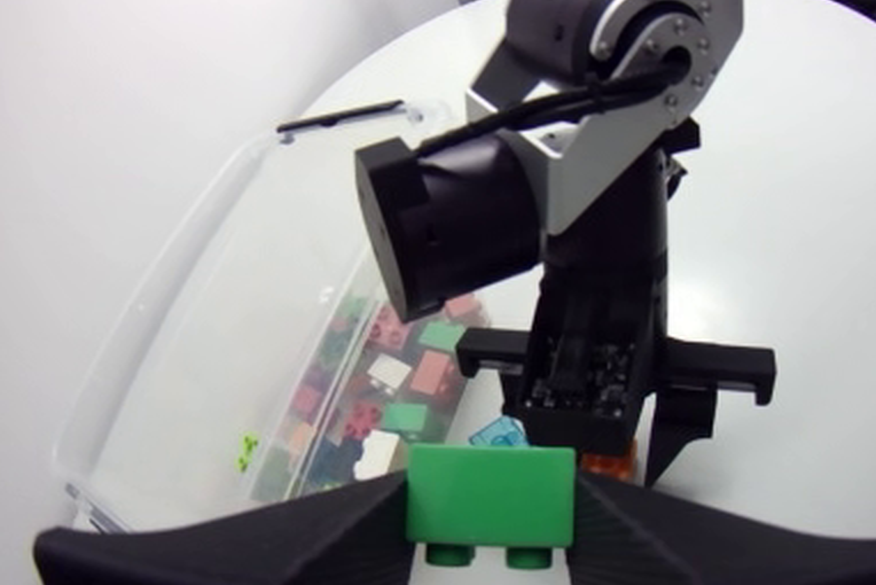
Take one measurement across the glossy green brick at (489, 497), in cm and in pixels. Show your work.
Real size ≈ 1.9 cm
Edge pixels: (489, 544), (491, 445)
Size in the image = √((491 - 489)² + (544 - 445)²) = 99 px
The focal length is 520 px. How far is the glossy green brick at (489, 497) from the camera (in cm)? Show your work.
Depth = focal length · real size / size in the image = 520 · 1.9 / 99 = 10.0 cm
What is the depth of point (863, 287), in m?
0.322
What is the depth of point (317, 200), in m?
0.373
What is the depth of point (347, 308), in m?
0.210
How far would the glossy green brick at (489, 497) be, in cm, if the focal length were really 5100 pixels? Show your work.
Depth = focal length · real size / size in the image = 5100 · 1.9 / 99 = 97.9 cm
